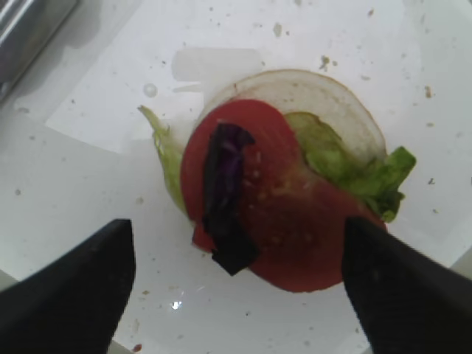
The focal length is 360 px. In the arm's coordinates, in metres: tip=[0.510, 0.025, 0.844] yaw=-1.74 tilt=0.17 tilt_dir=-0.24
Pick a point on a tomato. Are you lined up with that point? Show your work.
Tomato: at (276, 214)
Where the gripper would land: (238, 222)
Offset right in the picture ≈ 0.015 m
Offset up in the picture ≈ 0.003 m
Picture right, in the arm's axes = (cos(yaw), sin(yaw)) = (cos(-1.74), sin(-1.74)) = (-0.168, -0.986)
Picture up, in the arm's axes = (-sin(yaw), cos(yaw)) = (0.986, -0.168)
Move = offset right × picture right + offset up × picture up = 0.015 × (-0.168, -0.986) + 0.003 × (0.986, -0.168) = (0.000, -0.015) m
New position = tip + move = (0.510, 0.025) + (0.000, -0.015) = (0.510, 0.010) m
Distance to move = √(0.000² + (-0.015)²) = 0.015 m
Lined up (within 0.02 m)? 0.015 < 0.02, so yes
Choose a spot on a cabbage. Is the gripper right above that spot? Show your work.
Cabbage: at (226, 195)
Where the gripper would land: (238, 222)
Offset right in the picture ≈ -0.005 m
Offset up in the picture ≈ 0.013 m
Picture right, in the arm's axes = (cos(yaw), sin(yaw)) = (cos(-1.74), sin(-1.74)) = (-0.168, -0.986)
Picture up, in the arm's axes = (-sin(yaw), cos(yaw)) = (0.986, -0.168)
Move = offset right × picture right + offset up × picture up = -0.005 × (-0.168, -0.986) + 0.013 × (0.986, -0.168) = (0.014, 0.003) m
New position = tip + move = (0.510, 0.025) + (0.014, 0.003) = (0.524, 0.028) m
Distance to move = √(0.014² + 0.003²) = 0.014 m
Lined up (within 0.02 m)? 0.014 < 0.02, so yes
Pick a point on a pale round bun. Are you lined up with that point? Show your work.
Pale round bun: at (335, 110)
Where the gripper would land: (238, 222)
Offset right in the picture ≈ 0.039 m
Offset up in the picture ≈ 0.042 m
Picture right, in the arm's axes = (cos(yaw), sin(yaw)) = (cos(-1.74), sin(-1.74)) = (-0.168, -0.986)
Picture up, in the arm's axes = (-sin(yaw), cos(yaw)) = (0.986, -0.168)
Move = offset right × picture right + offset up × picture up = 0.039 × (-0.168, -0.986) + 0.042 × (0.986, -0.168) = (0.035, -0.046) m
New position = tip + move = (0.510, 0.025) + (0.035, -0.046) = (0.545, -0.021) m
Distance to move = √(0.035² + (-0.046)²) = 0.058 m
Lined up (within 0.02 m)? 0.058 ≥ 0.02, so no
